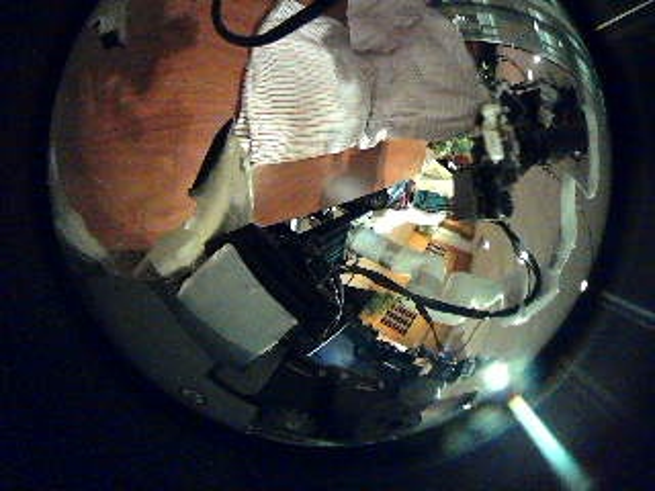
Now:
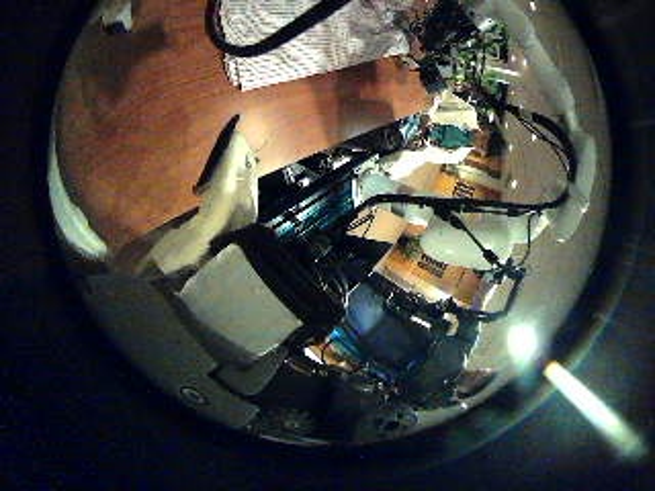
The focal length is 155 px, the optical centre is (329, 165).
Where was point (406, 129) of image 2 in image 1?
[392, 191]
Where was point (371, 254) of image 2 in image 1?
[355, 300]
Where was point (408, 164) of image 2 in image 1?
[390, 222]
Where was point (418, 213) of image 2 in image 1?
[402, 266]
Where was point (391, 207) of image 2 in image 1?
[379, 259]
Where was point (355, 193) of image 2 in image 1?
[348, 243]
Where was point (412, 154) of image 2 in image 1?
[395, 213]
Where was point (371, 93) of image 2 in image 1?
[382, 162]
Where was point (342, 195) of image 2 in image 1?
[338, 243]
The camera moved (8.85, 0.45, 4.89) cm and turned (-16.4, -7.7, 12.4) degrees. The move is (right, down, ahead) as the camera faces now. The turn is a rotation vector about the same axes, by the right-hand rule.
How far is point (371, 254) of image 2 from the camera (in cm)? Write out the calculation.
Same point in image 1: (355, 300)
Lens distortion: too large to triangulate
Estimated depth: about 38.7 cm
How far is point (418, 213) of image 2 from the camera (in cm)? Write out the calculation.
Same point in image 1: (402, 266)
Lens distortion: too large to triangulate
Estimated depth: about 34.3 cm
